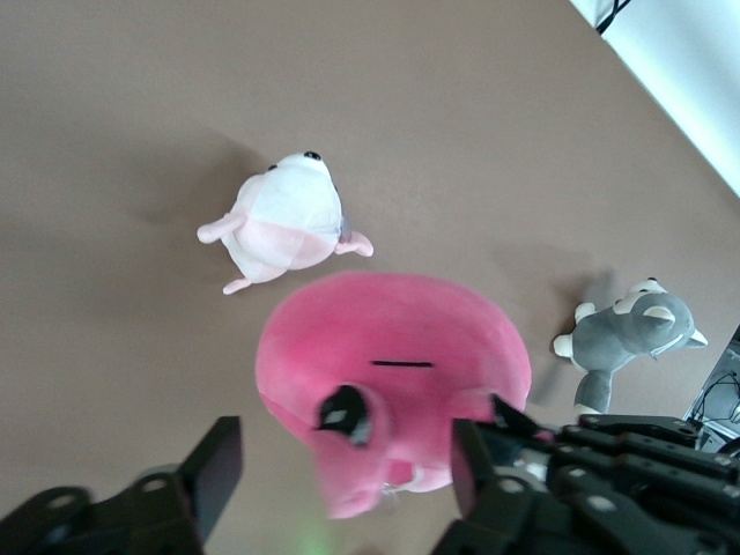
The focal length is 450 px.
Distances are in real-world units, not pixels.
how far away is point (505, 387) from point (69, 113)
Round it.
19 inches.
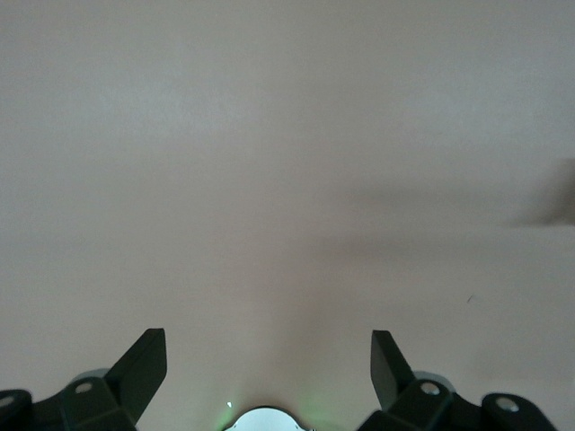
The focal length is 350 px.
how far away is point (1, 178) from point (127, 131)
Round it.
9 inches.
